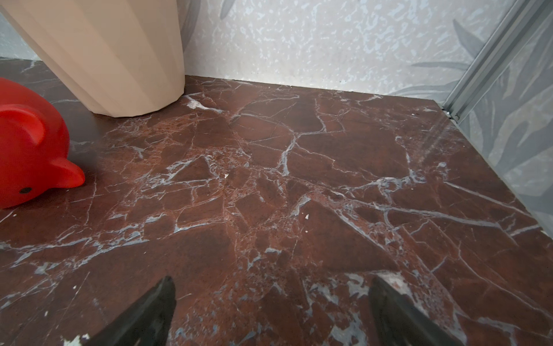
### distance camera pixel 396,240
I'd estimate 188 mm.

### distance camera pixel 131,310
I'd estimate 72 mm.

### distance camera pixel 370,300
I'd estimate 95 mm.

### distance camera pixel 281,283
I'd estimate 160 mm.

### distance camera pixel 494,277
I'd estimate 170 mm.

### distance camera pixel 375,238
I'd estimate 189 mm.

